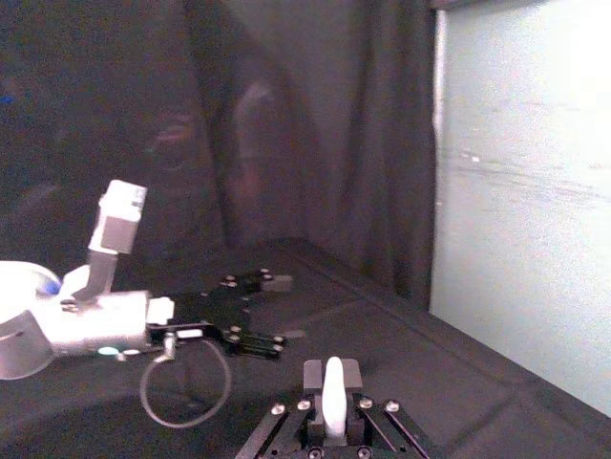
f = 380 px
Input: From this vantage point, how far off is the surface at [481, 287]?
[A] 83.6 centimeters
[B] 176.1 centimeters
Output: [A] 83.6 centimeters
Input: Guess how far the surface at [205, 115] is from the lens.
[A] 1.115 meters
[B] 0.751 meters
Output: [B] 0.751 meters
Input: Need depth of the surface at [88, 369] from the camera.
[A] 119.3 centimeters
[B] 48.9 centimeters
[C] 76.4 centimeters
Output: [B] 48.9 centimeters
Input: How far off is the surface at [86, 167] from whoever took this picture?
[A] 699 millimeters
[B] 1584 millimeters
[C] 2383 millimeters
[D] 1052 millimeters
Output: [A] 699 millimeters
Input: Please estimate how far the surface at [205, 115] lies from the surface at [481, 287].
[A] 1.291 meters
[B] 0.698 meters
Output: [B] 0.698 meters
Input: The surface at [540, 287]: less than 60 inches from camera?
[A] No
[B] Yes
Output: [B] Yes
